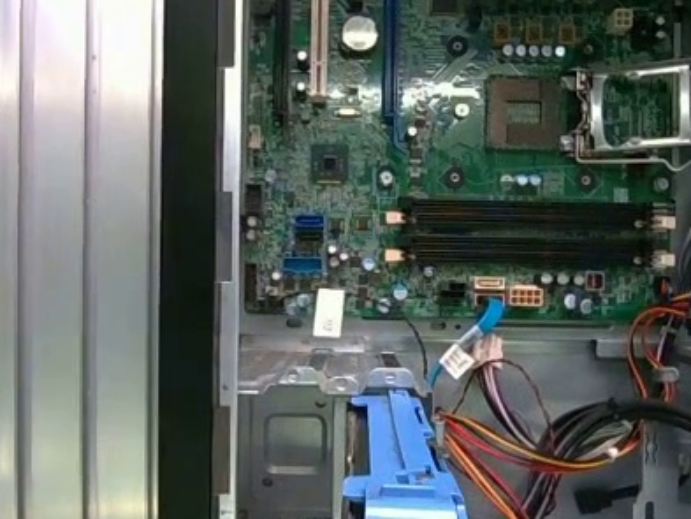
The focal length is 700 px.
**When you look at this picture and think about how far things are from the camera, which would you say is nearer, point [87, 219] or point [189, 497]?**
point [189, 497]

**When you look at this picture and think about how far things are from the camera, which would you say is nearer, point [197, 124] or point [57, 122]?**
point [197, 124]

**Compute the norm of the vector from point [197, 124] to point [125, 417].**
23.8 centimeters

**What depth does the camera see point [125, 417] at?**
41.6 centimeters

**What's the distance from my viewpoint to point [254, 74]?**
40.1 centimeters

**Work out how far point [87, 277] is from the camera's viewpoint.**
41.9 centimeters

